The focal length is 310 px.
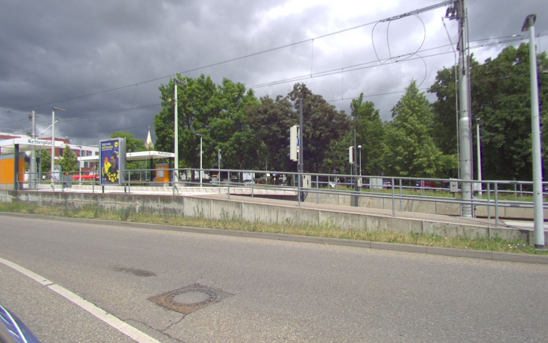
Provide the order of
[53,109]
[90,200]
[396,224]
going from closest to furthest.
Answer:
[396,224], [90,200], [53,109]

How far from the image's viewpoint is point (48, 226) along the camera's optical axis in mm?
9804

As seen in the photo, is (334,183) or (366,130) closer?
(334,183)

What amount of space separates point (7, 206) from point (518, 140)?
32078mm

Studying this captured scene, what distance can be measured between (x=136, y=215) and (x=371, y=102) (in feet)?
95.0

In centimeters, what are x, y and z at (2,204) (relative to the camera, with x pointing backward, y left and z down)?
(-1634, 1454, 169)

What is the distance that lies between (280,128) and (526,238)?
74.6ft

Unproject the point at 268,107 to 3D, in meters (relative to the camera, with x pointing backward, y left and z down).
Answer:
(-27.48, 0.46, -5.48)

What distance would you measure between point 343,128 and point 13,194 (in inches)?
932

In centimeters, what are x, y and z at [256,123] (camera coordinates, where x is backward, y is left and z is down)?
(-2864, 159, -427)

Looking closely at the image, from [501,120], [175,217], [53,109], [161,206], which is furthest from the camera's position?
[501,120]

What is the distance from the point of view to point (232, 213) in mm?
9377

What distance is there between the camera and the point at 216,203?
9649 mm

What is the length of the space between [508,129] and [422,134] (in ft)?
23.3

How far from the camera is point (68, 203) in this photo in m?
13.7

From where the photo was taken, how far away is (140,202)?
11.3 m

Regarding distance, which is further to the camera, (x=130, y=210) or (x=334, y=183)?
(x=334, y=183)

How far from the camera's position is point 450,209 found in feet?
49.5

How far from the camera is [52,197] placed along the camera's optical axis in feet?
47.1

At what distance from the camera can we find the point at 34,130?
26.7m

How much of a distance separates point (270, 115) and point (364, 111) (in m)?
11.8

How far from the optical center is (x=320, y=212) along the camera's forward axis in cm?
803
